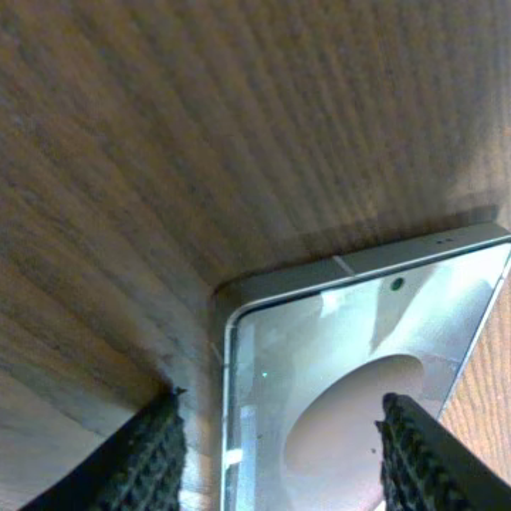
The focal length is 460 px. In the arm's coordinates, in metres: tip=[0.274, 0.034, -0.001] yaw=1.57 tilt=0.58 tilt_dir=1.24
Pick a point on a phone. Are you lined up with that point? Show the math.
Phone: at (358, 341)
Spot straight below the gripper: (268, 394)
Offset right in the picture ≈ 0.023 m
Offset up in the picture ≈ 0.005 m
Picture right, in the arm's axes = (cos(yaw), sin(yaw)) = (cos(1.57), sin(1.57)) = (0.001, 1.000)
Picture up, in the arm's axes = (-sin(yaw), cos(yaw)) = (-1.000, 0.001)
Move = offset right · picture right + offset up · picture up = 0.023 · (0.001, 1.000) + 0.005 · (-1.000, 0.001) = (-0.005, 0.023) m
New position = tip + move = (0.274, 0.034) + (-0.005, 0.023) = (0.269, 0.057) m
Distance to move = √((-0.005)² + 0.023²) = 0.024 m
Lined up (within 0.02 m)? 0.024 ≥ 0.02, so no
